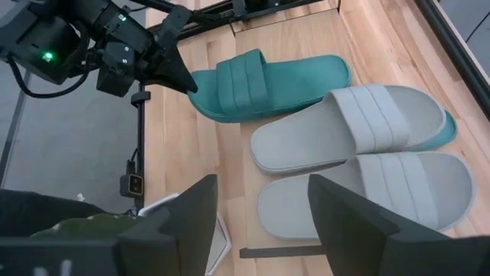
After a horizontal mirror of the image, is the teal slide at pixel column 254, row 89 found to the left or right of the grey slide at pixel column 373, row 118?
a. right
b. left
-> a. right
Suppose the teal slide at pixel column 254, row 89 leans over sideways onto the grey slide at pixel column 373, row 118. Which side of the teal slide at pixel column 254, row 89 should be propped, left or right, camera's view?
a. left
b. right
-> b. right
